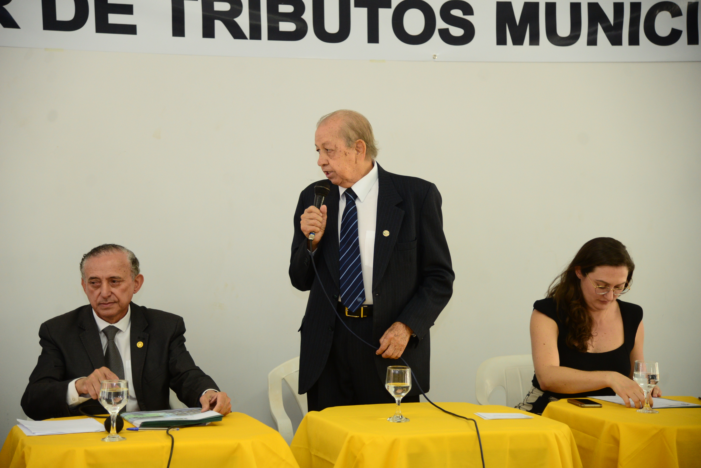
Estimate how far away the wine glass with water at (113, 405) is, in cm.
402.0
